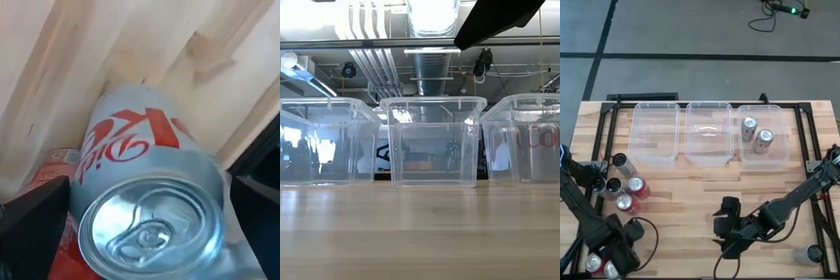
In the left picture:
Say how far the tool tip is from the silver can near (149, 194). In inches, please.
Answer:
0.9 inches
